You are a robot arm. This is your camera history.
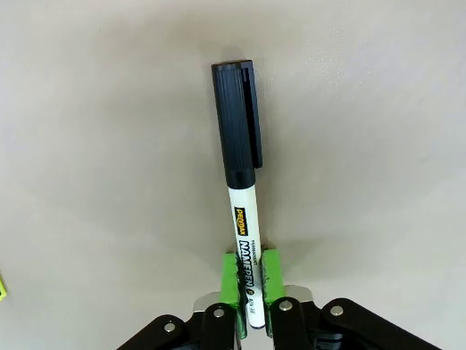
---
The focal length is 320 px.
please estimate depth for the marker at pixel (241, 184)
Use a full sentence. The picture puts the marker at pixel (241, 184) at a depth of 131 mm.
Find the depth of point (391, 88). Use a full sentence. In this image, the depth of point (391, 88) is roughly 123 mm.
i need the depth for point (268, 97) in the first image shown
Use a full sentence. As far as I can tell, point (268, 97) in the first image shown is 128 mm from the camera.
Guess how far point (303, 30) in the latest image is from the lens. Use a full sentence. Point (303, 30) in the latest image appears at a camera distance of 117 mm.
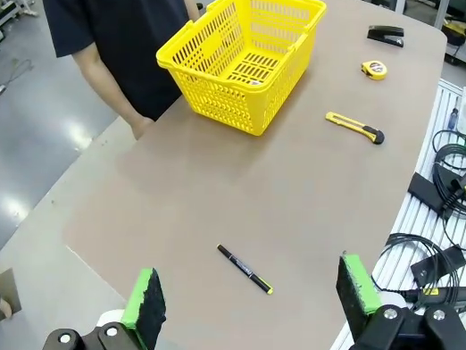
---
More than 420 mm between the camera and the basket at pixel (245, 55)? Yes
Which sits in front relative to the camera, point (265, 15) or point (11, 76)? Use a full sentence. Between point (11, 76) and point (265, 15), the nearer to the camera turns out to be point (265, 15).
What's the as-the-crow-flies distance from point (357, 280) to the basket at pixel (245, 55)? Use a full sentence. The real-world distance between point (357, 280) and the basket at pixel (245, 55) is approximately 842 mm.
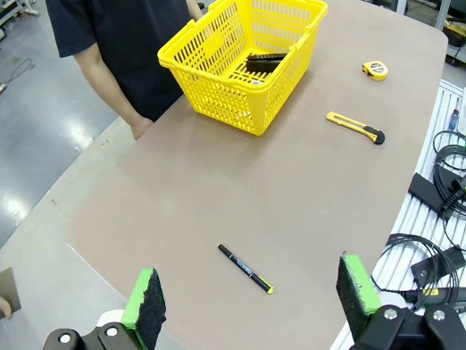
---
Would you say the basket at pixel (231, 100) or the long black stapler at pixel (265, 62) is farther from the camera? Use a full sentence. Of the basket at pixel (231, 100) and the long black stapler at pixel (265, 62), the one with the larger depth is the long black stapler.
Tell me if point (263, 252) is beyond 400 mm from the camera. Yes
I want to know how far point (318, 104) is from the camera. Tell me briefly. Measured from the camera, point (318, 104) is 757 mm away.
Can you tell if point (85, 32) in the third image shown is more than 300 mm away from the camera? Yes
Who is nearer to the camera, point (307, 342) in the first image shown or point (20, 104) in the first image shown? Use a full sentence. Between point (307, 342) in the first image shown and point (20, 104) in the first image shown, the one closer to the camera is point (307, 342) in the first image shown.
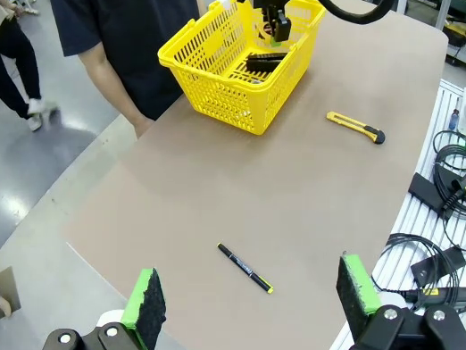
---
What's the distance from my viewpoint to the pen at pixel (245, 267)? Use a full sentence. As far as I can tell, the pen at pixel (245, 267) is 568 mm from the camera.
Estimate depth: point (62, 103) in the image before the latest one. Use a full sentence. The picture puts point (62, 103) in the image before the latest one at a depth of 2259 mm.
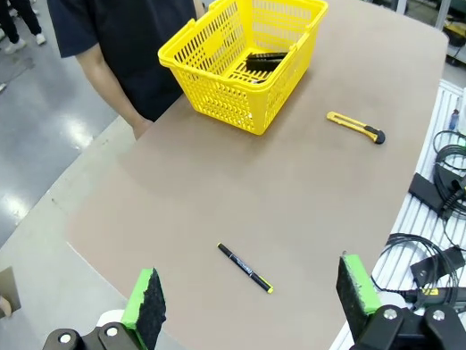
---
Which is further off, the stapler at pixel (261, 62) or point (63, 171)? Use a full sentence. Of the pair the stapler at pixel (261, 62) and point (63, 171), the one farther out is point (63, 171).
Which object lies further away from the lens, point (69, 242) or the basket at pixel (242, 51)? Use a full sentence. Between point (69, 242) and the basket at pixel (242, 51), the greater distance from the camera belongs to the basket at pixel (242, 51).
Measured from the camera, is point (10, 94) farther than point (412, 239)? Yes
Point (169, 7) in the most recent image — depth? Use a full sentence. Point (169, 7) in the most recent image appears at a camera distance of 787 mm.
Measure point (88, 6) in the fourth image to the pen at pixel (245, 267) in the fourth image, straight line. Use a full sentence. Measured point to point, point (88, 6) in the fourth image and the pen at pixel (245, 267) in the fourth image are 689 mm apart.
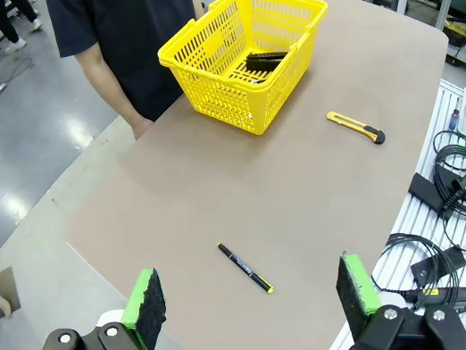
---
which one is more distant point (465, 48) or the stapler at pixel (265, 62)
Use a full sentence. Of point (465, 48) and the stapler at pixel (265, 62), the one sitting further away is point (465, 48).
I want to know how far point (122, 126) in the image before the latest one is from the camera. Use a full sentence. Looking through the camera, point (122, 126) in the image before the latest one is about 1986 mm away.
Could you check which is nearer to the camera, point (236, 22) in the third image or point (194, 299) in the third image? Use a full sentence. Looking at point (236, 22) in the third image and point (194, 299) in the third image, what sits nearer the lens is point (194, 299) in the third image.
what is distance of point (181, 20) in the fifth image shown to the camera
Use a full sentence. Point (181, 20) in the fifth image shown has a depth from the camera of 840 mm.
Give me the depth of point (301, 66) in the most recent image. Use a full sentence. Looking through the camera, point (301, 66) in the most recent image is about 735 mm away.
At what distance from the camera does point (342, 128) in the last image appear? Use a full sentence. Point (342, 128) in the last image sits 711 mm from the camera.
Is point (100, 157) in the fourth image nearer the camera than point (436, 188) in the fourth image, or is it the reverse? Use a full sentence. Depth-wise, of point (100, 157) in the fourth image and point (436, 188) in the fourth image, the nearer is point (436, 188) in the fourth image.
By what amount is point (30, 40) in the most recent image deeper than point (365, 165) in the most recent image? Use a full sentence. The difference in camera distance, point (30, 40) in the most recent image minus point (365, 165) in the most recent image, is 2311 mm.
